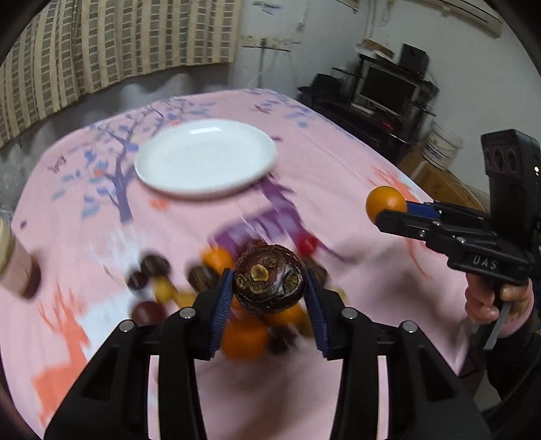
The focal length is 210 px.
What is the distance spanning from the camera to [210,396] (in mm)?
137

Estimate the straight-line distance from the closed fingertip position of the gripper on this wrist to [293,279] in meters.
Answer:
0.029

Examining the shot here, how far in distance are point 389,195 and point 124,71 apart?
1.123 meters

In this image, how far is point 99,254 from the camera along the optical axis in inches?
8.25

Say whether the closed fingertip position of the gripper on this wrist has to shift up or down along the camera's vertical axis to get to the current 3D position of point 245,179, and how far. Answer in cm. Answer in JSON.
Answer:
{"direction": "up", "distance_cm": 9.5}

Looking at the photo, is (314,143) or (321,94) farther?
(321,94)

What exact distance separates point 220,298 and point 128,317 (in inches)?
6.63

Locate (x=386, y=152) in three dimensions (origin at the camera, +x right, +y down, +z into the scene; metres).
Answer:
(0.638, -0.381, 0.945)

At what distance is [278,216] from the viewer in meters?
0.293

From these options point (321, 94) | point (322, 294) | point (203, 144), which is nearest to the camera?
point (322, 294)

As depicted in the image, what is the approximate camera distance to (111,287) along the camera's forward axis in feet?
0.617

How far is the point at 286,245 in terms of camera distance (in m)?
0.261

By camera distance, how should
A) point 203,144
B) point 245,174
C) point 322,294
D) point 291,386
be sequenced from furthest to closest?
point 203,144
point 245,174
point 291,386
point 322,294

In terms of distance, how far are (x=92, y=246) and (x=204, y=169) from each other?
22.5 cm

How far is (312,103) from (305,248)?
129.4 centimetres

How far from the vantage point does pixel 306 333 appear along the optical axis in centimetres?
17.6

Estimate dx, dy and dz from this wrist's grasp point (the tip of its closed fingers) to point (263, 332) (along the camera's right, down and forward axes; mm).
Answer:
(-3, 60, 32)

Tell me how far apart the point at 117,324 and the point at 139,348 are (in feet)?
0.555

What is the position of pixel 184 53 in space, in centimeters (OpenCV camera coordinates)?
(-40.2, -81.3, 69.2)

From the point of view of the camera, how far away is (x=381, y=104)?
45.69 inches

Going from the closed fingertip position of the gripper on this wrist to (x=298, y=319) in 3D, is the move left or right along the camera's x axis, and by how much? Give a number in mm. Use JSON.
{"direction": "right", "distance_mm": 29}

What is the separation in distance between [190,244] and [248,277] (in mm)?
161

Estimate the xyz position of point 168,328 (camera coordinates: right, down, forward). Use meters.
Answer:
(-0.037, 0.040, 0.065)

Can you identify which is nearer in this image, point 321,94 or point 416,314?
point 416,314

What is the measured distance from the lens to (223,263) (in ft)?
0.675

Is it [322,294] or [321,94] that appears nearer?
[322,294]

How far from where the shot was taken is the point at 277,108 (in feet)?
1.917
